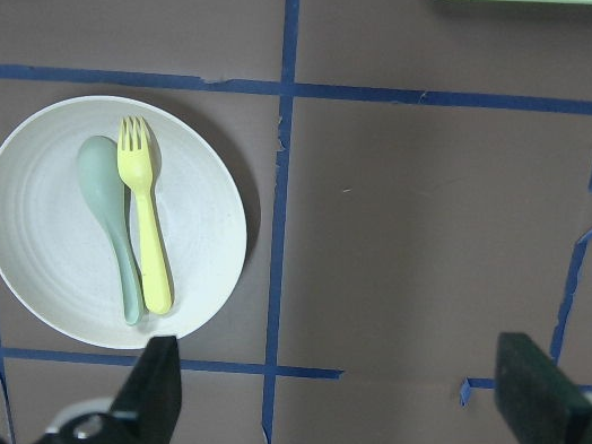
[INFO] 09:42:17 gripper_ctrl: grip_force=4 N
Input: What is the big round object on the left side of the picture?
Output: It is a white plate.
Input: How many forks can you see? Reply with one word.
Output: One
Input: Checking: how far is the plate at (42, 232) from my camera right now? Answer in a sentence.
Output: Seen from the camera, the plate at (42, 232) lies at a depth of 16.4 inches.
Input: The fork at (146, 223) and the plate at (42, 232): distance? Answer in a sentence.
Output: A straight line from the fork at (146, 223) to the plate at (42, 232) would be 3.4 inches long.
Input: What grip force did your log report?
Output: The log reported a grip force of 4 N.
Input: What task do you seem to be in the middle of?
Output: I seem to be arranging a spoon and a fork on a plate.
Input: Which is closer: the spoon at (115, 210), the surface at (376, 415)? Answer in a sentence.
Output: Between the spoon at (115, 210) and the surface at (376, 415), the one closer to the camera is the spoon at (115, 210).
